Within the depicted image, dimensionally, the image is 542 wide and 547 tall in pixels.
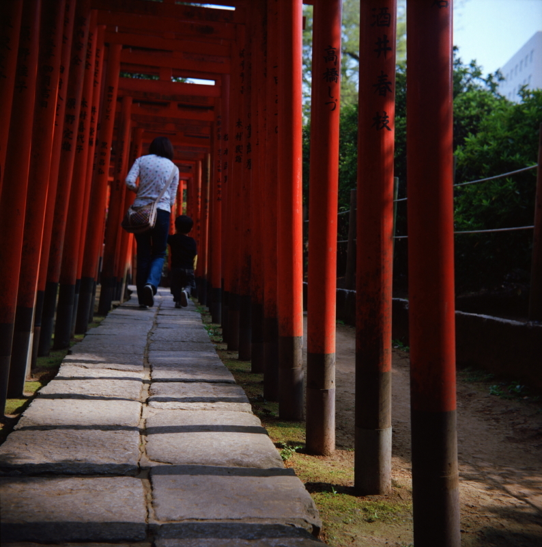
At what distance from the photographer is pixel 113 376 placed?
11.4 feet

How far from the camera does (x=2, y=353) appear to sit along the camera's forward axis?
2732 mm

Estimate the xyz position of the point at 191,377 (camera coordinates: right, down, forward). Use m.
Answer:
(-0.49, 0.64, 3.62)

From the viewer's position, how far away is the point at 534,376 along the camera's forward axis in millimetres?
3902

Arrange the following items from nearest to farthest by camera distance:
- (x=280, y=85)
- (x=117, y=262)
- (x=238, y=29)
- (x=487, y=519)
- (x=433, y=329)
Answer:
1. (x=433, y=329)
2. (x=487, y=519)
3. (x=280, y=85)
4. (x=238, y=29)
5. (x=117, y=262)

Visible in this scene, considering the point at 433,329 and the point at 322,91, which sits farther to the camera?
the point at 322,91

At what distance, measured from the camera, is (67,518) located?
1.58 meters

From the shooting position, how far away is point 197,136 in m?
11.1

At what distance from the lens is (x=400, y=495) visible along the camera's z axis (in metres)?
2.22

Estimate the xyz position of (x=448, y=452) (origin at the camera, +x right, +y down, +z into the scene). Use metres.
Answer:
(0.50, 0.51, 1.67)

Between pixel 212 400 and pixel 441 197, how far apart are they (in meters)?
1.87

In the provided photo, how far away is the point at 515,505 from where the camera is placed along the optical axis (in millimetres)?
2291

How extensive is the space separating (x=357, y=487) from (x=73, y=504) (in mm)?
1029

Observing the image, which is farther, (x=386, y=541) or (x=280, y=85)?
(x=280, y=85)

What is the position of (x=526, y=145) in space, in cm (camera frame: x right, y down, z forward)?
(289, -145, 664)

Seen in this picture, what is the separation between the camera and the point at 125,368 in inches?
148

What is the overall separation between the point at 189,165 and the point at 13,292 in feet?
42.3

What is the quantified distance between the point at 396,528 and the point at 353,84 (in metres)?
20.5

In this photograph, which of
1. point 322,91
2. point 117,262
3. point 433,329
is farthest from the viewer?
point 117,262

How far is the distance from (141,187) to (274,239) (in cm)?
322

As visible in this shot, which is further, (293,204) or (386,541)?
(293,204)

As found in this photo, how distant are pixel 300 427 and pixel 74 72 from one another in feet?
10.1

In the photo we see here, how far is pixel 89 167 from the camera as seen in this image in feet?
18.5
